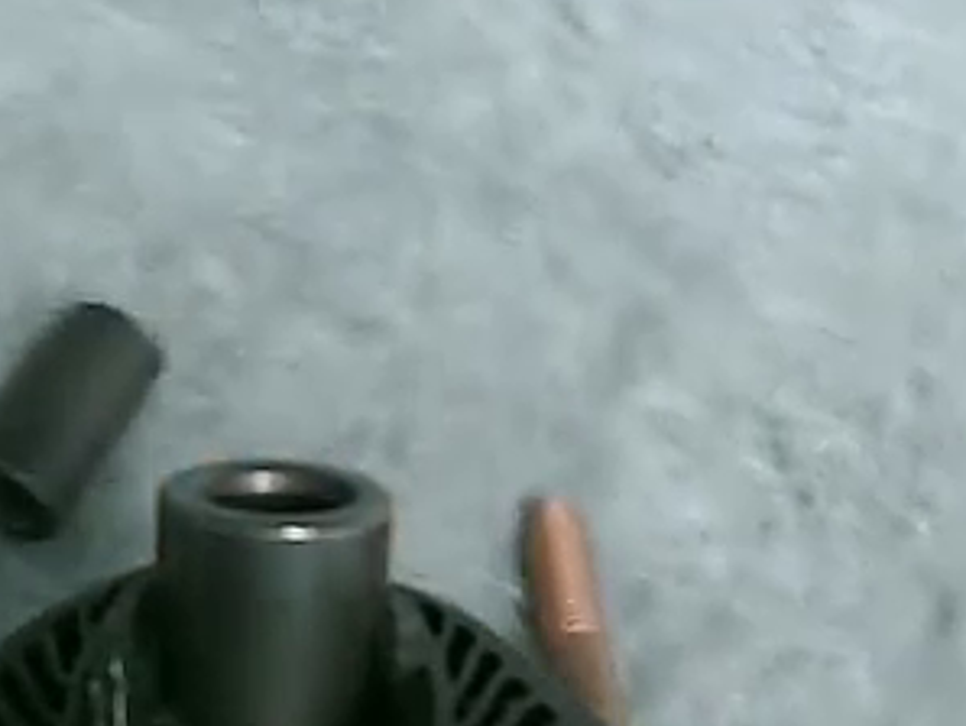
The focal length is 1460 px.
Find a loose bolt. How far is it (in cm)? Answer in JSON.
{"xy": [568, 607], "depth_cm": 21.2}
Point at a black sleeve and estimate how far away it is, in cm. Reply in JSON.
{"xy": [270, 679], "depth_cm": 11.3}
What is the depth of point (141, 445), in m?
0.221
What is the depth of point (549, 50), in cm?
30.6
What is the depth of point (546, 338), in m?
0.254
